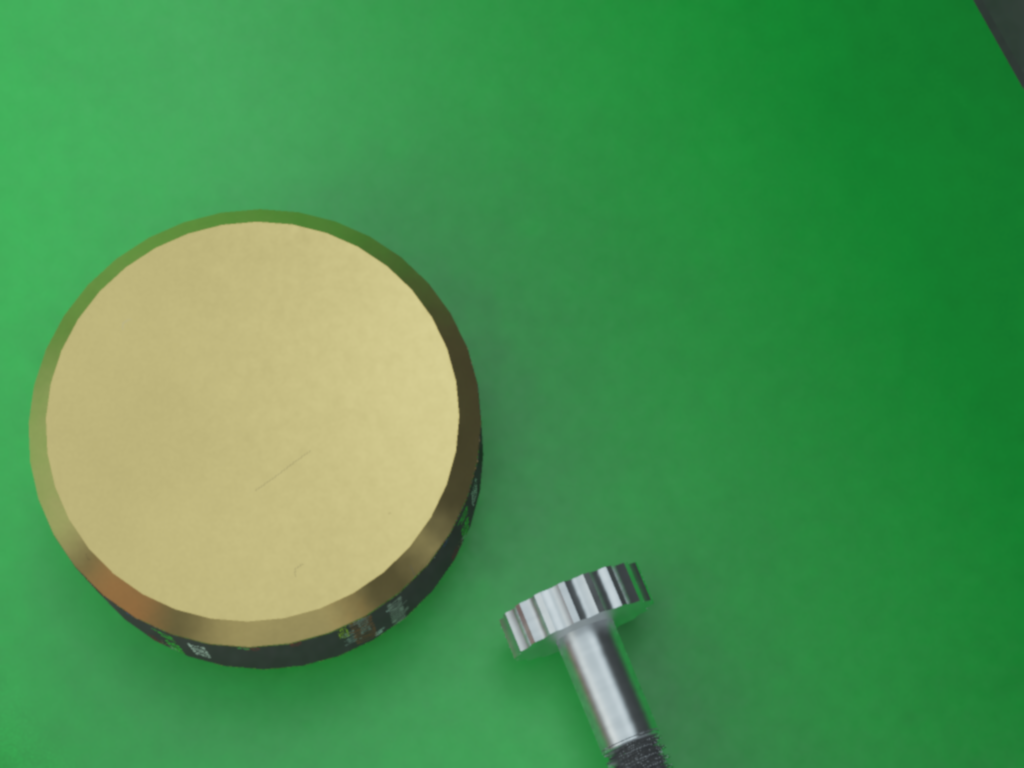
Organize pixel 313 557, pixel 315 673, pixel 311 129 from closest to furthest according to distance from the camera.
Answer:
pixel 313 557 → pixel 315 673 → pixel 311 129

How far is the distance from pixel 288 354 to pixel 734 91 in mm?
117

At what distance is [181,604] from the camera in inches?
17.26

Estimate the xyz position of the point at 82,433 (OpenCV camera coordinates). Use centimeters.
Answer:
(-8.0, 0.9, 44.7)

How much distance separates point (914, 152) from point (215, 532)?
16.7 centimetres

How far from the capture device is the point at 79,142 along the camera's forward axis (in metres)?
0.500

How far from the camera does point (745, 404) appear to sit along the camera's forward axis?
0.484 meters

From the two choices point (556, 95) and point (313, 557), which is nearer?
point (313, 557)

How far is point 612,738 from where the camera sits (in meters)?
0.447

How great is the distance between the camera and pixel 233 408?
0.448 metres

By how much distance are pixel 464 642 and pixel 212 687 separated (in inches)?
1.97

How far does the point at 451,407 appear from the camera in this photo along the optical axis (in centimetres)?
44.8

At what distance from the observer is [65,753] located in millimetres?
466

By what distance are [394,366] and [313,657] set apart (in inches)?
2.31

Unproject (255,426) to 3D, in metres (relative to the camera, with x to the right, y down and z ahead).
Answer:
(-0.048, 0.008, 0.447)

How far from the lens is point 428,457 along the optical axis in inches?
17.54

